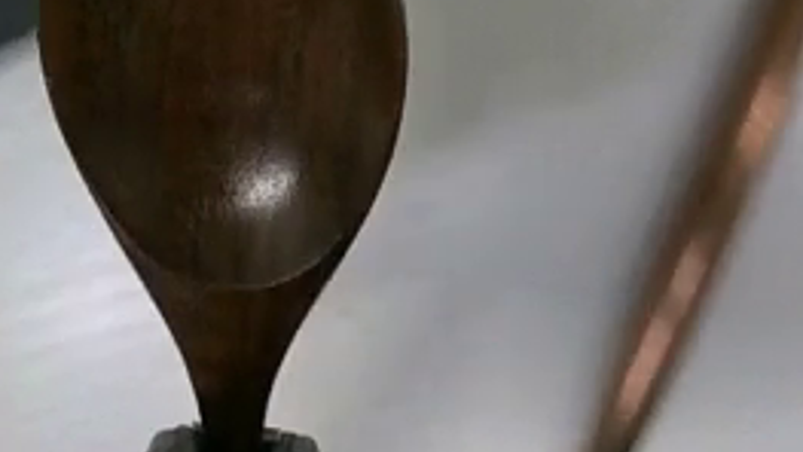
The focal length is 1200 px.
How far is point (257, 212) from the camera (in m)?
0.11
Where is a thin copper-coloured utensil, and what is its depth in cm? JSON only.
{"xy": [758, 96], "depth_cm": 14.7}
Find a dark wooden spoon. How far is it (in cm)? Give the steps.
Pixel: (221, 35)
Opposite edges: (99, 203), (404, 70)
Apparent span = √((404 - 99)² + (203 - 70)²) = 333 px
Real span ≈ 3.0 cm
Distance from the camera = focal length × real span / apparent span = 1200 × 3.0 / 333 = 10.8 cm
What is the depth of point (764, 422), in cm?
18.0
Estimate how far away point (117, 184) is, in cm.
10.8
